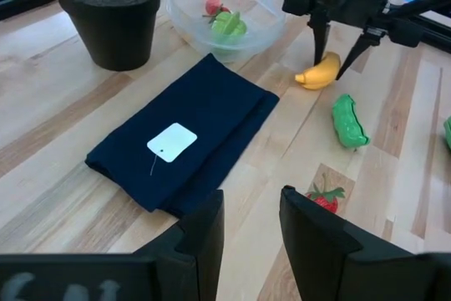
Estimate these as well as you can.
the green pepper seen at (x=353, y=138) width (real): 2.8 cm.
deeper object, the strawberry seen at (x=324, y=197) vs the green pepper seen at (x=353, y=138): The green pepper.
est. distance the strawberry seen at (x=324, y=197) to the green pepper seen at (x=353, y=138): 10.4 cm.
